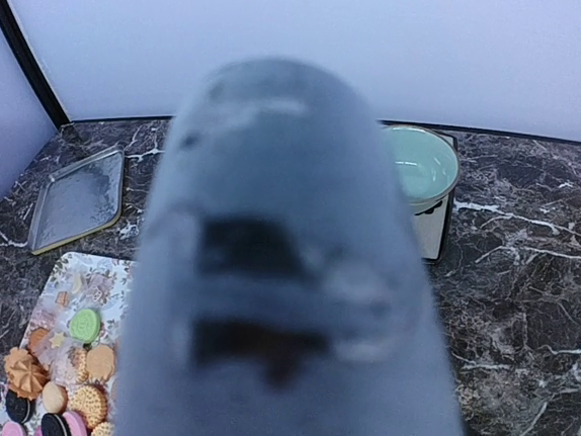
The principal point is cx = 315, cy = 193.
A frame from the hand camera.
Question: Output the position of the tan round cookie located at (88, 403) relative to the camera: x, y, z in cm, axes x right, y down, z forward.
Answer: -23.0, 21.3, 25.6

